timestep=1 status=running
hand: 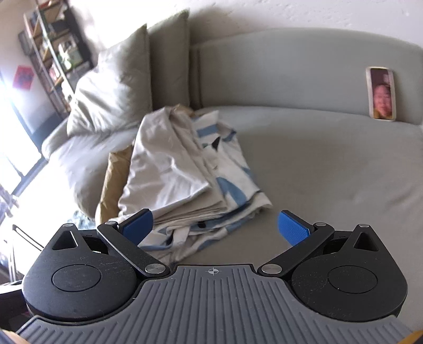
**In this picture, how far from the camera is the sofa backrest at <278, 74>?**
I'd estimate 59.7 centimeters.

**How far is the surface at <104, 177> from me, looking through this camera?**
59.2 centimeters, roughly.

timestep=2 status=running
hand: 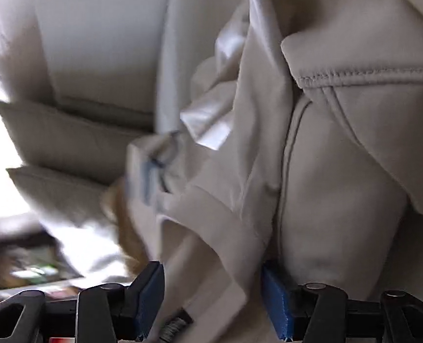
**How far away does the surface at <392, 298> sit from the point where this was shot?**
It's 8.1 centimeters away.

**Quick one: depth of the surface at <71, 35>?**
Roughly 67.9 centimeters from the viewpoint.

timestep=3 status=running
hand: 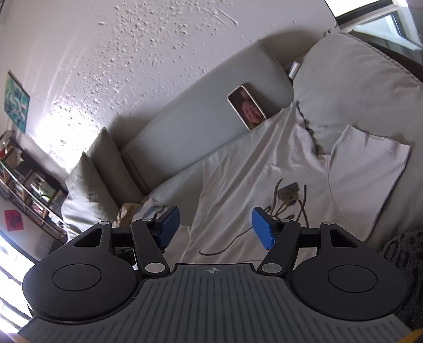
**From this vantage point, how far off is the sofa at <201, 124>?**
Roughly 76.6 centimeters from the viewpoint.

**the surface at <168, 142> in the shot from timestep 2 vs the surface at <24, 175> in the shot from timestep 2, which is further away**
The surface at <24, 175> in the shot from timestep 2 is the more distant one.

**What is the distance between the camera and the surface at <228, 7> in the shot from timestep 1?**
Its depth is about 61.0 centimeters.

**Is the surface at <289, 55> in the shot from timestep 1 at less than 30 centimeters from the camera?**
no

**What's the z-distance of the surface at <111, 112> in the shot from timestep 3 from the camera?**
96.6 centimeters.

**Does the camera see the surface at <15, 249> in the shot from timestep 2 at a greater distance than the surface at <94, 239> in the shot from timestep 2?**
yes

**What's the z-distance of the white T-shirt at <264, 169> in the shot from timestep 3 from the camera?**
Looks like 48.2 centimeters.

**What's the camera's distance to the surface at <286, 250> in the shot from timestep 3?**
Looks like 6.7 centimeters.

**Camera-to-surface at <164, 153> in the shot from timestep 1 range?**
Maybe 36.0 centimeters.

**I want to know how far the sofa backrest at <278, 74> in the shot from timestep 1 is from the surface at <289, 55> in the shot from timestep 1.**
Straight line: 8.2 centimeters.

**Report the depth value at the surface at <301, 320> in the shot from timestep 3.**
It's roughly 3.6 centimeters from the lens.

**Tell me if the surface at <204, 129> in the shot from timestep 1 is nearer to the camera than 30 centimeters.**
no

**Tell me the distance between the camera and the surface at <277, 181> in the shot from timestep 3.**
It's 42.5 centimeters away.

